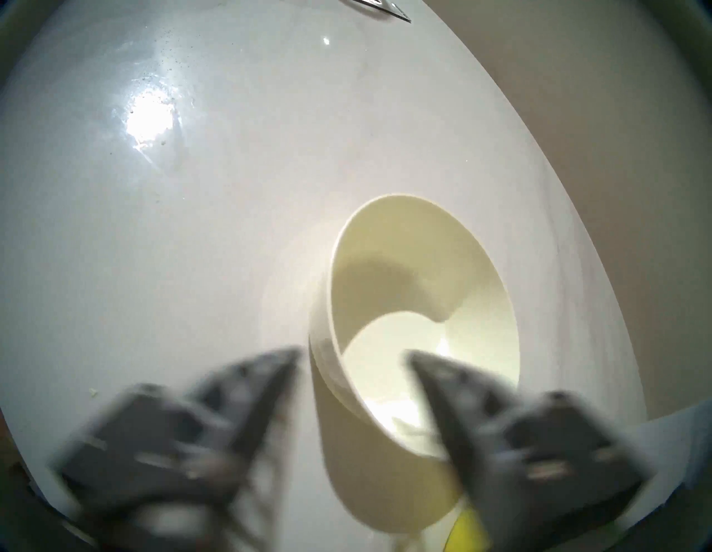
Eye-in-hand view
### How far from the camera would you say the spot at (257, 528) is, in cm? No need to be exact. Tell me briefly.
About 9 centimetres.

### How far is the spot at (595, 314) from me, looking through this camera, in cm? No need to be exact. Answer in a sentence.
That's 40 centimetres.

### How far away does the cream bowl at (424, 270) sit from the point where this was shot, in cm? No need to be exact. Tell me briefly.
Somewhere near 17 centimetres.

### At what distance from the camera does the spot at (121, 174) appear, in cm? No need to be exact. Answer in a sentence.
It's about 11 centimetres away.

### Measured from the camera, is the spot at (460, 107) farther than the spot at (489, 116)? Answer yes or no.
No.

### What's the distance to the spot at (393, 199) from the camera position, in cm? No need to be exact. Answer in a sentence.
The camera is 13 centimetres from the spot at (393, 199).

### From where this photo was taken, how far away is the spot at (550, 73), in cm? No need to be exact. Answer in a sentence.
It's about 62 centimetres away.

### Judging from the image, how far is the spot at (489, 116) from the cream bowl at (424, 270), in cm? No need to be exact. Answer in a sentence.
That's roughly 41 centimetres.

